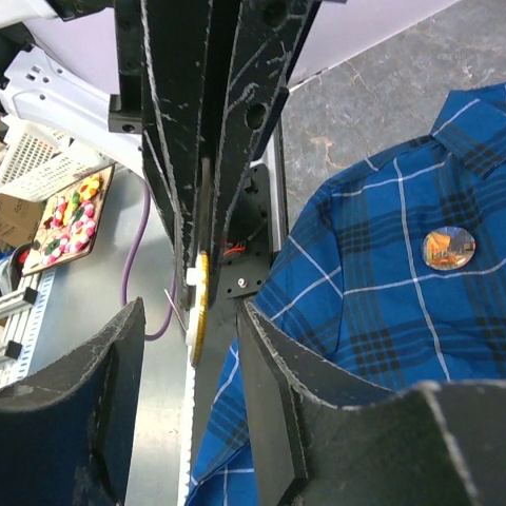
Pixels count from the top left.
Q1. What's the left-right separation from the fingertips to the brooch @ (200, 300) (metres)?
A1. The off-center distance of the brooch @ (200, 300) from the gripper centerline is 0.004 metres right.

